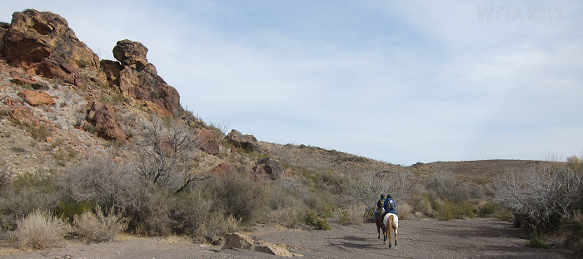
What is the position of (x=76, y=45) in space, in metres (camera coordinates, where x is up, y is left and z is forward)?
(5.69, 14.57, 22.30)

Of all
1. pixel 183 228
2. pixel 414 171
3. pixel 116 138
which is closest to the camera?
pixel 183 228

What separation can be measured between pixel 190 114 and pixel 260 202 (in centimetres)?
1532

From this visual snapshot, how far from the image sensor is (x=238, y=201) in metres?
12.8

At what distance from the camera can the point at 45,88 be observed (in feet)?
62.6

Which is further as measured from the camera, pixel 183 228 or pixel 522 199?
pixel 522 199

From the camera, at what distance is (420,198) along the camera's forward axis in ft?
83.5

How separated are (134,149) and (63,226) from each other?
10692 millimetres

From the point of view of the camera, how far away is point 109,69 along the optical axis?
23.6m

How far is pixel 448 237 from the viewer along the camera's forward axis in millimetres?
13578

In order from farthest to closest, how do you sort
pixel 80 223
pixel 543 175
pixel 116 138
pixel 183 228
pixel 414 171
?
pixel 414 171, pixel 116 138, pixel 543 175, pixel 183 228, pixel 80 223

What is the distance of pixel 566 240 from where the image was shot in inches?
432

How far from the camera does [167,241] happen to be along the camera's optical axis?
980 centimetres

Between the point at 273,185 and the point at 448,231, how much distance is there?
30.7 feet

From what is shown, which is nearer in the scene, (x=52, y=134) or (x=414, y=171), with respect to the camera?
(x=52, y=134)

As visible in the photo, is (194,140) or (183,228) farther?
(194,140)

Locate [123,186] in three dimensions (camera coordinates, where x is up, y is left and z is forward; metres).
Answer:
(-1.80, 5.26, 10.32)

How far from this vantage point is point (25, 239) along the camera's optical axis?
7547mm

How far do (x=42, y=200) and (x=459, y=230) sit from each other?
17.0m

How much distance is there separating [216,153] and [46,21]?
13.7 meters

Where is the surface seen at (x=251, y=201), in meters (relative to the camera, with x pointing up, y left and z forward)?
(-2.84, 1.55, 12.92)

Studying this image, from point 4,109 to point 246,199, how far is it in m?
13.3

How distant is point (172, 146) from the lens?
13.0 meters
